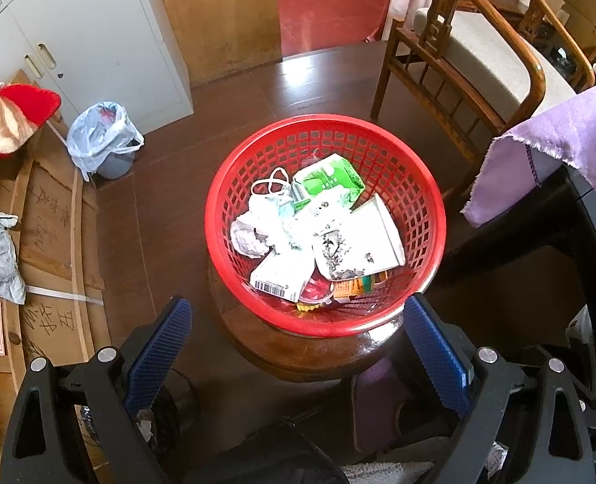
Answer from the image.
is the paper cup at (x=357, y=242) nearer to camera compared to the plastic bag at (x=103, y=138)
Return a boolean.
true
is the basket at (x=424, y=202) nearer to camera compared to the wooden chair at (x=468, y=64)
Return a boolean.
true
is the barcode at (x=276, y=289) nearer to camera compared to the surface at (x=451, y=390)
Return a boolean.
false
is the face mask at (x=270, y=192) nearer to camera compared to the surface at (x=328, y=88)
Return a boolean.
true
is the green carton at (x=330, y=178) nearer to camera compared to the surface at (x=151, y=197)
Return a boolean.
true
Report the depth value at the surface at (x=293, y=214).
27.4 centimetres
